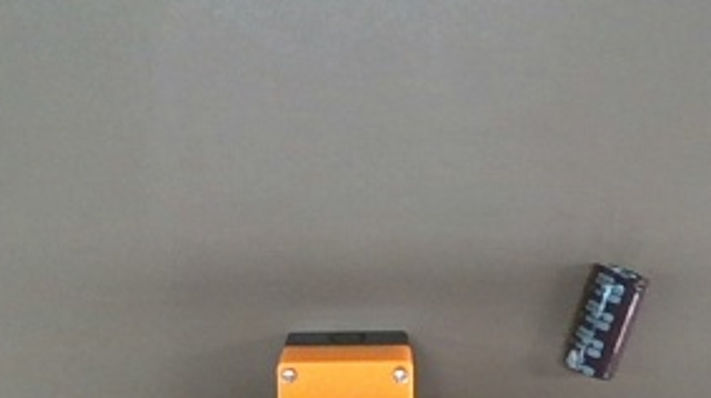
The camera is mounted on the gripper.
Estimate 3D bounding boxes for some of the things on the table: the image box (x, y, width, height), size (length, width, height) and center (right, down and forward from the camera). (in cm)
black cylindrical capacitor: [563, 263, 85, 117], [6.3, 2.8, 2.8], [14.0, 6.8, 54.8] cm

